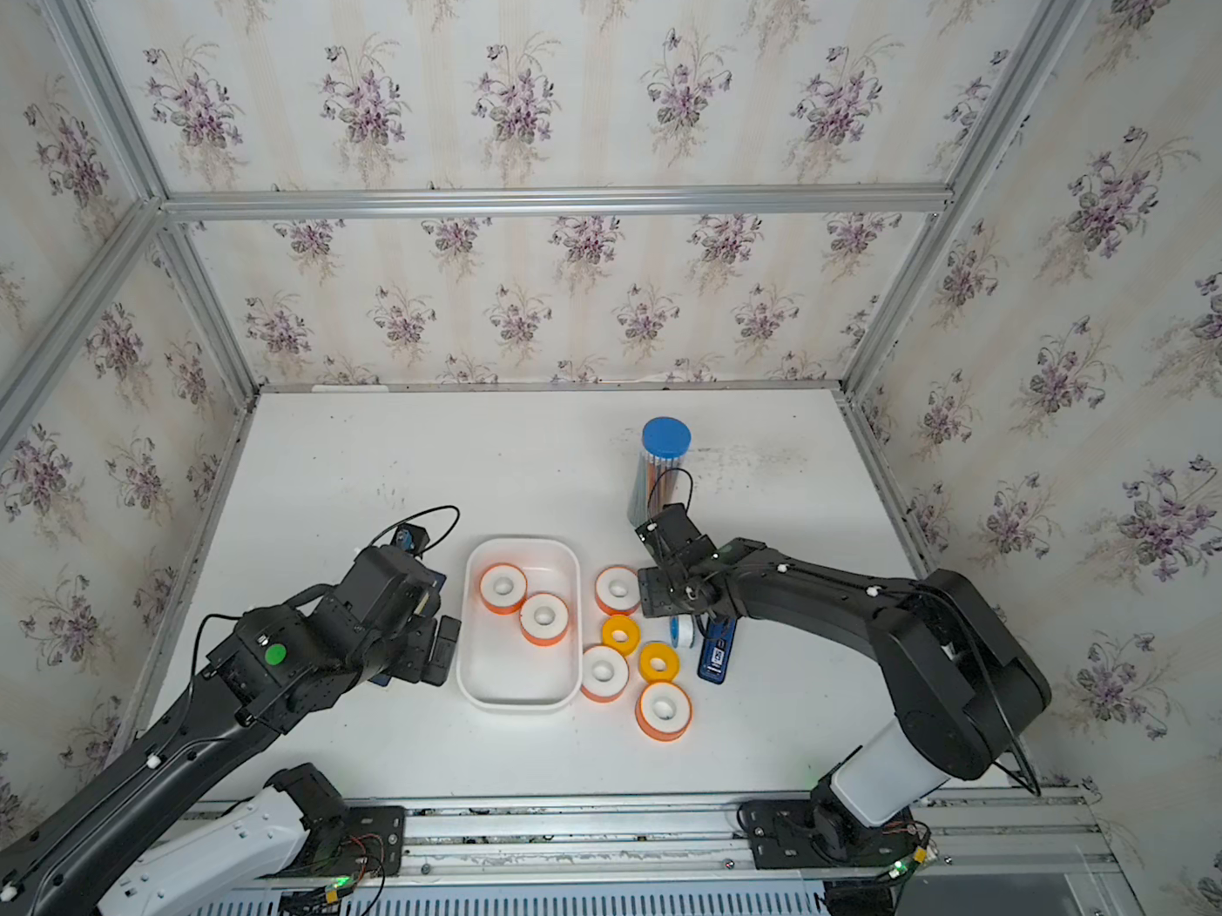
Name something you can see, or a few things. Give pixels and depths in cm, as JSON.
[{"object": "white storage box", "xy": [520, 622], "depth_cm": 90.1}, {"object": "orange sealing tape", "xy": [617, 587], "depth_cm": 95.8}, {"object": "orange sealing tape", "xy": [503, 587], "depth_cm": 95.0}, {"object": "orange sealing tape", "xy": [606, 674], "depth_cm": 86.9}, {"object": "orange sealing tape", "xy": [543, 617], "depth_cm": 92.6}, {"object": "orange sealing tape bottom", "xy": [664, 710], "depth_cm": 84.5}]
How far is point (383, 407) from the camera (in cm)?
124.0
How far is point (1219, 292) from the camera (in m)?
0.656
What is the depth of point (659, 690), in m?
0.844
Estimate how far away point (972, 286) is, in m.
0.975
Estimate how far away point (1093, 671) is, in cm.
78.2
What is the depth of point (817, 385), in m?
1.283
